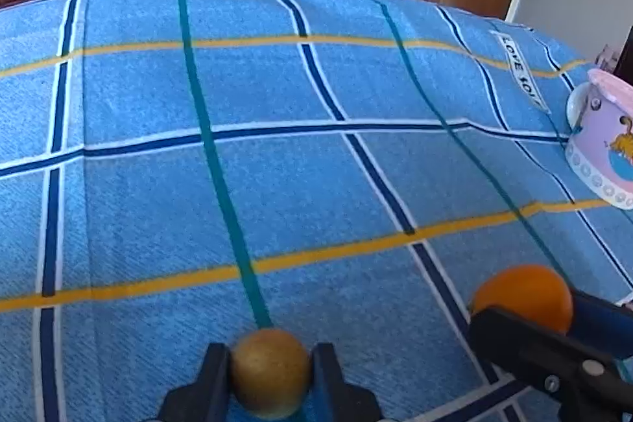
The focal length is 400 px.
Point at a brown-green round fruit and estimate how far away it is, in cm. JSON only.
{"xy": [268, 361], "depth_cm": 10.9}
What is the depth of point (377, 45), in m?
0.25
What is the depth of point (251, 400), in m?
0.11
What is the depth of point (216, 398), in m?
0.10
